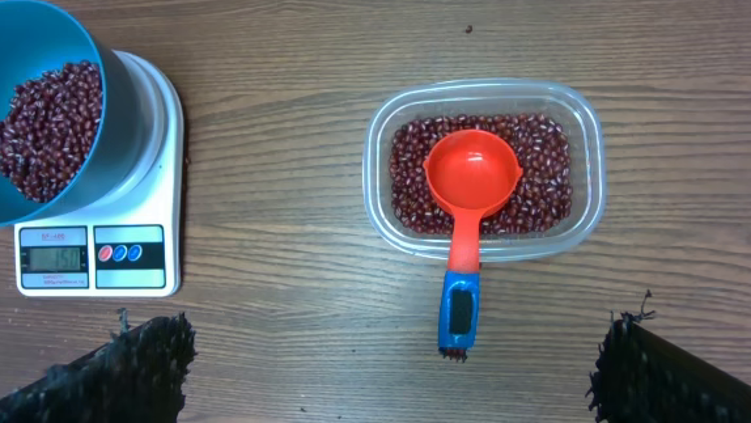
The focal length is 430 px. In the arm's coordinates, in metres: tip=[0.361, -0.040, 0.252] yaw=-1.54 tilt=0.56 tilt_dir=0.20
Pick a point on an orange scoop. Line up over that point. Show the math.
Orange scoop: pixel (471, 165)
Spot straight below the gripper: (433, 265)
Error right in the image ≈ 0.028 m
Error up in the image ≈ 0.076 m
Image right, in the arm's axes = (cos(yaw), sin(yaw)) = (cos(-1.54), sin(-1.54)) = (0.031, -1.000)
Image up, in the arm's axes = (-sin(yaw), cos(yaw)) = (1.000, 0.031)
Move = error right · image right + error up · image up = 0.028 · (0.031, -1.000) + 0.076 · (1.000, 0.031) = (0.077, -0.026) m
Target = tip + move = (0.361, -0.040) + (0.077, -0.026) = (0.438, -0.066) m
Distance to move = √(0.077² + (-0.026)²) = 0.081 m
Already lined up (within 0.02 m)? 0.081 ≥ 0.02, so no
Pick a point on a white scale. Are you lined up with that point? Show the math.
White scale: pixel (98, 252)
Spot straight below the gripper: (433, 265)
Error right in the image ≈ -0.294 m
Error up in the image ≈ 0.007 m
Image right, in the arm's axes = (cos(yaw), sin(yaw)) = (cos(-1.54), sin(-1.54)) = (0.031, -1.000)
Image up, in the arm's axes = (-sin(yaw), cos(yaw)) = (1.000, 0.031)
Move = error right · image right + error up · image up = -0.294 · (0.031, -1.000) + 0.007 · (1.000, 0.031) = (-0.002, 0.294) m
Target = tip + move = (0.361, -0.040) + (-0.002, 0.294) = (0.359, 0.254) m
Distance to move = √((-0.002)² + 0.294²) = 0.294 m
Lined up (within 0.02 m)? 0.294 ≥ 0.02, so no
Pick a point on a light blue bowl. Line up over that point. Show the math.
Light blue bowl: pixel (38, 38)
Spot straight below the gripper: (433, 265)
Error right in the image ≈ -0.321 m
Error up in the image ≈ 0.181 m
Image right, in the arm's axes = (cos(yaw), sin(yaw)) = (cos(-1.54), sin(-1.54)) = (0.031, -1.000)
Image up, in the arm's axes = (-sin(yaw), cos(yaw)) = (1.000, 0.031)
Move = error right · image right + error up · image up = -0.321 · (0.031, -1.000) + 0.181 · (1.000, 0.031) = (0.171, 0.327) m
Target = tip + move = (0.361, -0.040) + (0.171, 0.327) = (0.532, 0.287) m
Distance to move = √(0.171² + 0.327²) = 0.369 m
Already lined up (within 0.02 m)? 0.369 ≥ 0.02, so no
